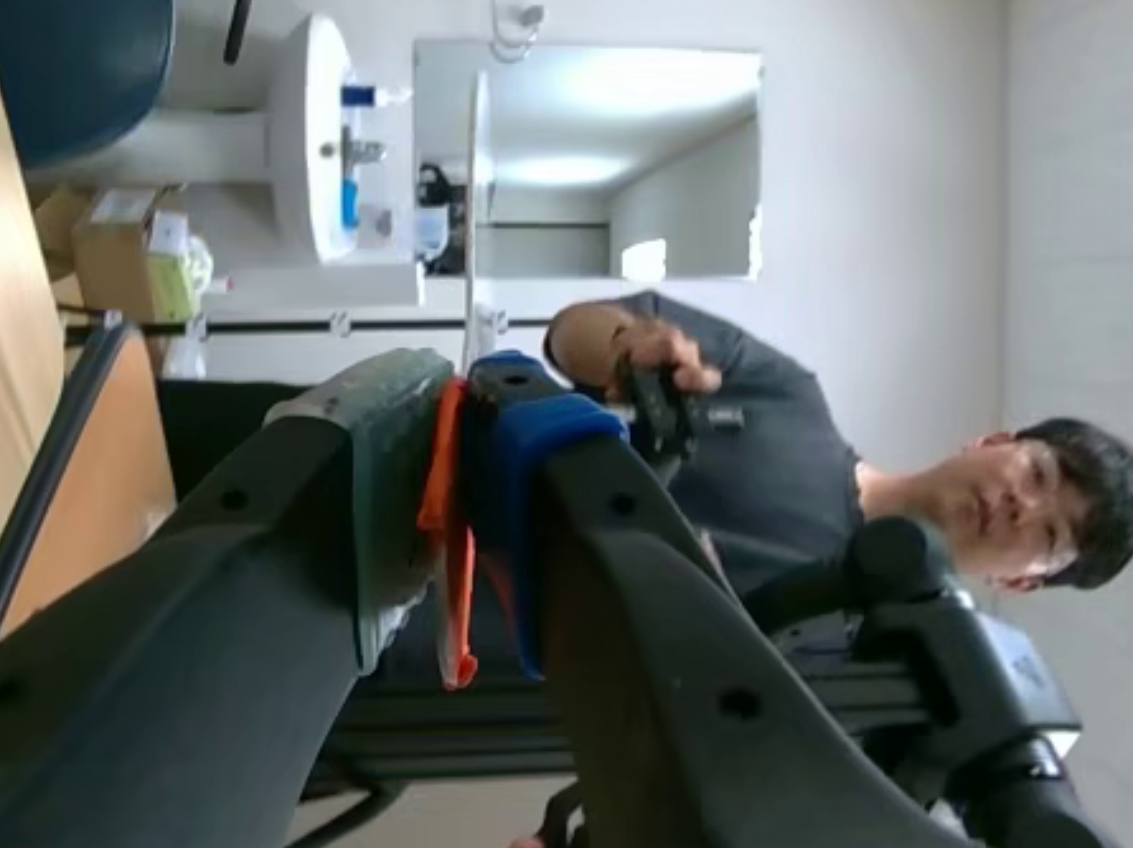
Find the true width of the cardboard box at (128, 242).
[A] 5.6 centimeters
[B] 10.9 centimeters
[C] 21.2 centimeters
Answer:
C
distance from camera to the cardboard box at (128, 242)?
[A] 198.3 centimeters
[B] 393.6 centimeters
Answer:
A
